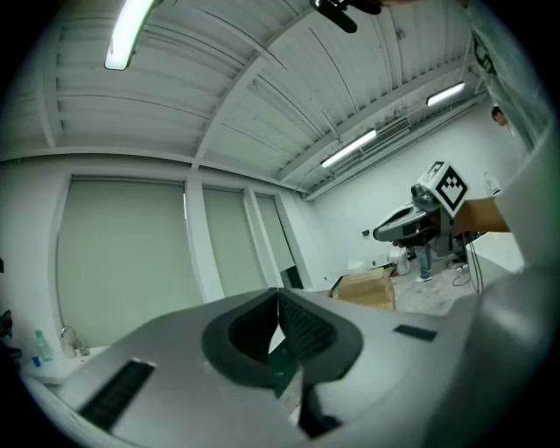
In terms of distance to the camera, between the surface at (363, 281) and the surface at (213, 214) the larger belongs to the surface at (213, 214).
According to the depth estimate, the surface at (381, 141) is 2.22 meters from the camera.
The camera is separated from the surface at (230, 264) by 1.66 meters.
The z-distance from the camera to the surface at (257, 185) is 2.43 meters.
